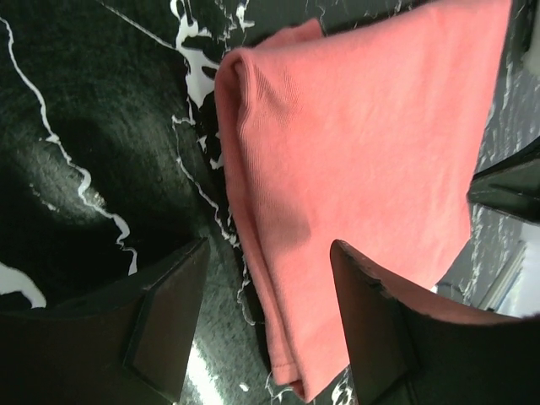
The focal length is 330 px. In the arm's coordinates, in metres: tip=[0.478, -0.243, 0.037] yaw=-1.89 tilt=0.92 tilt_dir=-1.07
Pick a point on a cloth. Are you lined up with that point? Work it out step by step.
Cloth: at (351, 131)
Where the gripper would land if lowered straight down: (267, 248)
Offset right in the image ≈ 0.039 m
Offset up in the image ≈ 0.052 m
Image right, in the arm's axes = (cos(yaw), sin(yaw)) = (cos(-1.89), sin(-1.89)) = (-0.314, -0.949)
Image up, in the arm's axes = (-sin(yaw), cos(yaw)) = (0.949, -0.314)
Move = offset right × image right + offset up × image up = 0.039 × (-0.314, -0.949) + 0.052 × (0.949, -0.314) = (0.037, -0.053) m
Goal = tip + move = (0.478, -0.243) + (0.037, -0.053) = (0.515, -0.296) m
Distance to move = √(0.037² + (-0.053)²) = 0.065 m
Lined up (within 0.02 m)? 0.065 ≥ 0.02, so no
